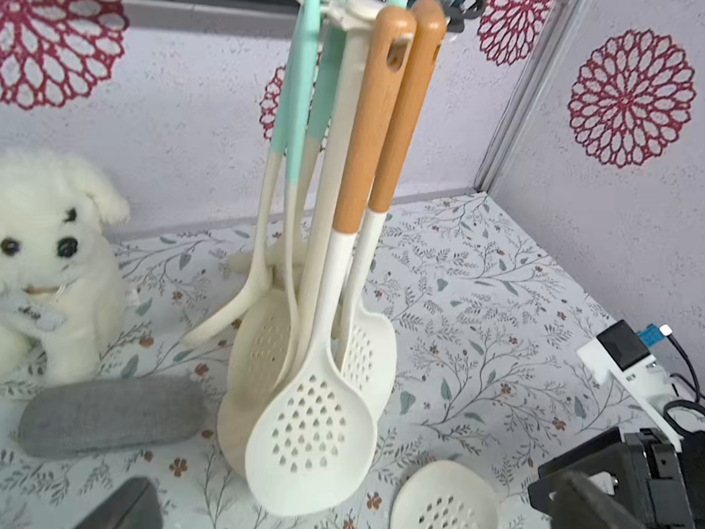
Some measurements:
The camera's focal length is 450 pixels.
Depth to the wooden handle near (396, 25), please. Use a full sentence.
Seen from the camera, the wooden handle near (396, 25) lies at a depth of 8.7 in.
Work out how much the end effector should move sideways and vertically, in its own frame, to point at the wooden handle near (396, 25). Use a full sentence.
The alignment correction needed for the wooden handle near (396, 25) in the end effector's frame is 0.6 in to the right and 3.1 in up.
